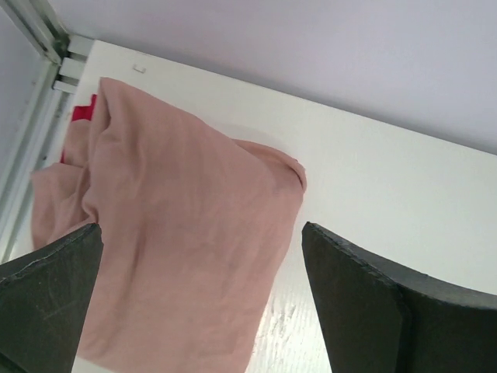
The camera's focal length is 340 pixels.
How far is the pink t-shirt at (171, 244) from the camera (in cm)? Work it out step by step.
Physical size: about 21.9 cm
Edges: (34, 197), (272, 280)
Apparent size = sqrt((272 - 34)^2 + (280 - 197)^2) = 252 px
Depth = focal length * physical size / apparent size = 340 * 21.9 / 252 = 29.5 cm
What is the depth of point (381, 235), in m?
0.366
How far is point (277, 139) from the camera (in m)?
0.379
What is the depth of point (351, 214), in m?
0.369
